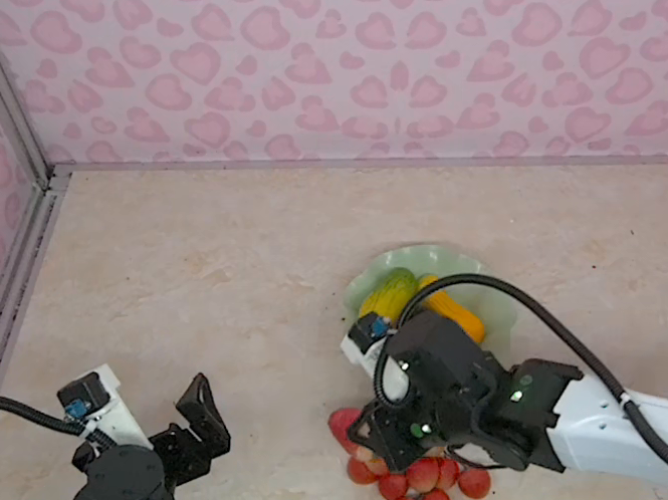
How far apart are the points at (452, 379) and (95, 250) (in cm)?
69.6
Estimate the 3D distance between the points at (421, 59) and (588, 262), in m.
0.388
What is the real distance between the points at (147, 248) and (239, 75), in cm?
29.6
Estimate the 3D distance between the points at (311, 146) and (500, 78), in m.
0.322
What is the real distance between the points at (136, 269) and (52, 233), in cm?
16.4
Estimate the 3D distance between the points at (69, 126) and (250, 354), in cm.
50.2
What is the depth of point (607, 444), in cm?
55.4
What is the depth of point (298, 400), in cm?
97.6
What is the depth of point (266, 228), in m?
1.159
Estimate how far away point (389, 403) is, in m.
0.719
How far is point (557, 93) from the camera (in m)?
1.168
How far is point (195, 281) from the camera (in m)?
1.096
